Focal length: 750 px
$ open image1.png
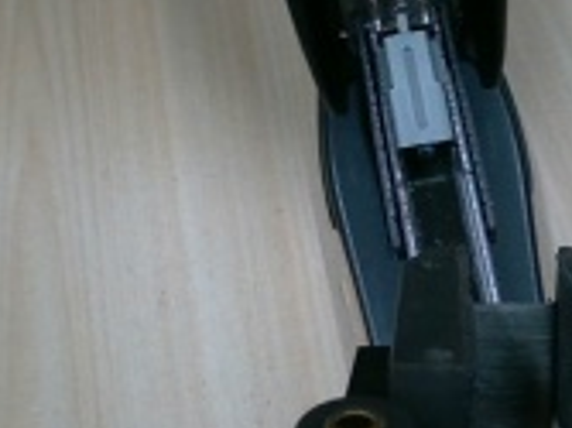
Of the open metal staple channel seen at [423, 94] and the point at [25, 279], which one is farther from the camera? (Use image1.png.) The point at [25, 279].
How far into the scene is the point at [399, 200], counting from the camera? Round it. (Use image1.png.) About 16 cm.
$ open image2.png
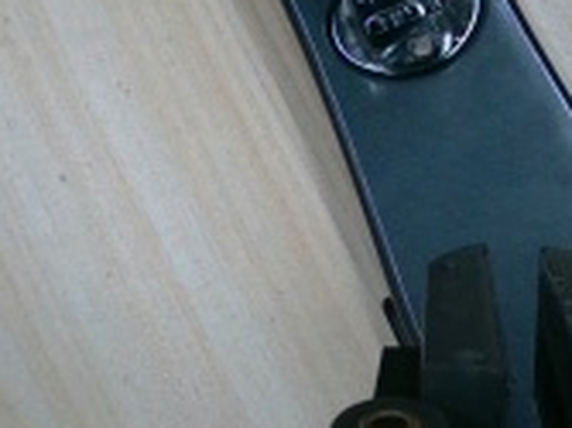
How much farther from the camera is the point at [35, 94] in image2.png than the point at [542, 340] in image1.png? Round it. 8 cm.
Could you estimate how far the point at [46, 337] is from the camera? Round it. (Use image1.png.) About 21 cm.
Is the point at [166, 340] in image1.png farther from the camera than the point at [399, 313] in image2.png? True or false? True.
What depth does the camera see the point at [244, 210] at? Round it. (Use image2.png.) About 15 cm.
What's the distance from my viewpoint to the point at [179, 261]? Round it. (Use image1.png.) About 21 cm.
